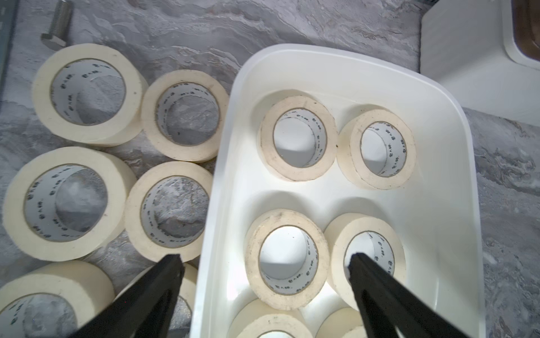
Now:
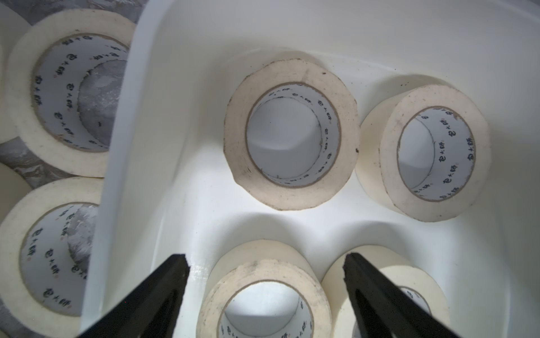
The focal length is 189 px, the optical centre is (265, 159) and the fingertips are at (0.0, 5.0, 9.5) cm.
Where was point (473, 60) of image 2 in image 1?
[395, 96]
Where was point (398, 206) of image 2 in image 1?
[364, 179]
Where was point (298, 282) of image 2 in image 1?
[307, 227]
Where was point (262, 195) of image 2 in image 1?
[283, 171]
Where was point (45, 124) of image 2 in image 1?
[161, 130]
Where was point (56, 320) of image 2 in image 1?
[159, 250]
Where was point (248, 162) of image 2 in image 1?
[275, 152]
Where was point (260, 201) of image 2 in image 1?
[282, 176]
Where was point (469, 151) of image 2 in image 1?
[403, 147]
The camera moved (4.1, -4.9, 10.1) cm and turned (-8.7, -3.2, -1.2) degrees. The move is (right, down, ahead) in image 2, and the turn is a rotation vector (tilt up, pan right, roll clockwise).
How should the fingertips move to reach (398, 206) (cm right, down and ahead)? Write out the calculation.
Same point in image 1: (364, 179)
Lens distortion: small
Corrected for the turn = (364, 179) rotated by (8.7, 3.2, 1.2) degrees = (377, 153)
Disparity in y = 153 - 206 = -53 px
Pixels from centre = 153 - 159 = -6 px
Depth = (focal length * move down - pixels from centre * move ahead) / disparity = (189 * (-4.9) - (-6) * 10.1) / (-53) = (-926.1 - (-60.6)) / (-53) = -865.5 / (-53) = 16.3 cm
Right of the camera ≈ 11.4 cm
Down from the camera ≈ 3.8 cm
From the fingertips = (right, down, depth) - fingertips = (11.4, 3.8, 16.3) - (0.0, 5.0, 9.5) = (11.4, -1.2, 6.8) cm
Is that point where the fingertips would close? no
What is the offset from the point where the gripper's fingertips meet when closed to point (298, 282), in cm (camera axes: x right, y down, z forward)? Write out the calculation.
Same point in image 1: (307, 227)
Lens distortion: small
Corrected for the turn = (307, 227) rotated by (8.7, 3.2, 1.2) degrees = (315, 198)
Disparity in y = 198 - 282 = -84 px
Pixels from centre = 198 - 159 = 39 px
Depth = (focal length * move down - pixels from centre * move ahead) / disparity = (189 * (-4.9) - 39 * 10.1) / (-84) = (-926.1 - 393.9) / (-84) = -1320 / (-84) = 15.7 cm
Right of the camera ≈ 2.7 cm
Down from the camera ≈ 9.6 cm
From the fingertips = (right, down, depth) - fingertips = (2.7, 9.6, 15.7) - (0.0, 5.0, 9.5) = (2.7, 4.6, 6.2) cm
Is that point where the fingertips would close? no
